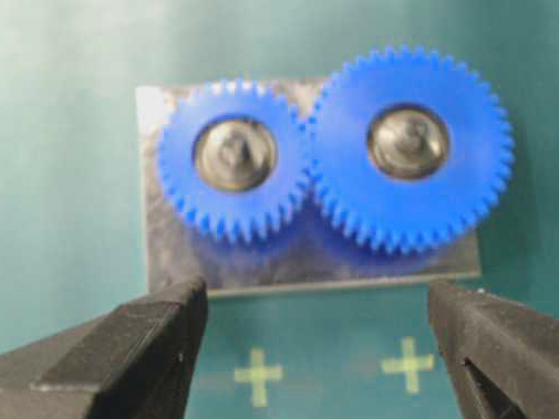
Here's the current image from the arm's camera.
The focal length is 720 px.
I'm about to grab the silver washer seen at (235, 149). How wide is it?
Options: 2.4 inches | 1.3 inches
Answer: 1.3 inches
Planning a pinch grasp: is the blue gear seen at (406, 216) narrower than the 4 inches finger gap?
Options: Yes | No
Answer: Yes
Can you tell how far the silver washer seen at (235, 149) is from the camera?
Options: 6.9 inches | 11.1 inches
Answer: 11.1 inches
How far off is the blue gear seen at (406, 216) from whoever took this picture?
Options: 11.3 inches | 37.0 inches | 20.4 inches | 6.2 inches
Answer: 11.3 inches
